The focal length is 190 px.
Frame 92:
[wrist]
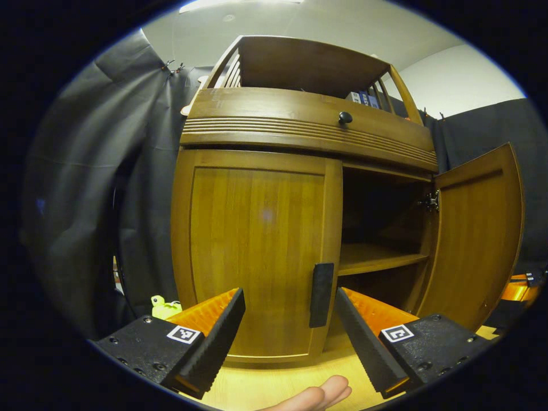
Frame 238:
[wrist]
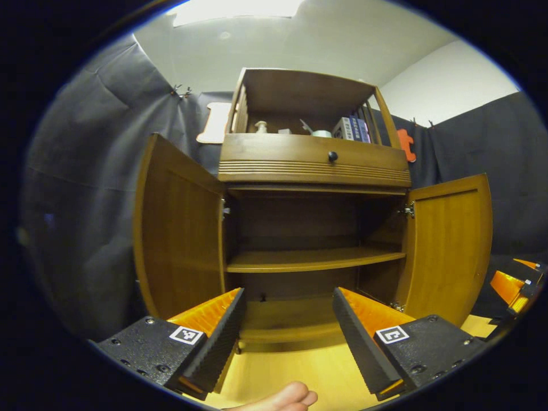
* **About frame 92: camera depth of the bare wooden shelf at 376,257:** 354 mm.
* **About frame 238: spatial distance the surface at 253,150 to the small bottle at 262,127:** 335 mm.
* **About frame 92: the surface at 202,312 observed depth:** 97 mm.
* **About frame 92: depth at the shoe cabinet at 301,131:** 277 mm.
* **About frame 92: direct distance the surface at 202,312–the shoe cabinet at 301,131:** 299 mm.
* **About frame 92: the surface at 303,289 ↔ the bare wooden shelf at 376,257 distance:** 205 mm.
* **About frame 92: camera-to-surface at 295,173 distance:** 275 mm.
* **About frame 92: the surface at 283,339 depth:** 263 mm.
